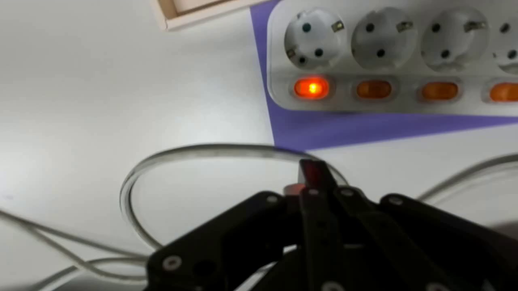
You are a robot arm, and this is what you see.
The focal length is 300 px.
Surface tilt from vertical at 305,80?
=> around 73°
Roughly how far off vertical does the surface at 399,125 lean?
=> around 86°
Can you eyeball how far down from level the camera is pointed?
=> around 68°
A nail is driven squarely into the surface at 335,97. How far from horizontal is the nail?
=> around 81°
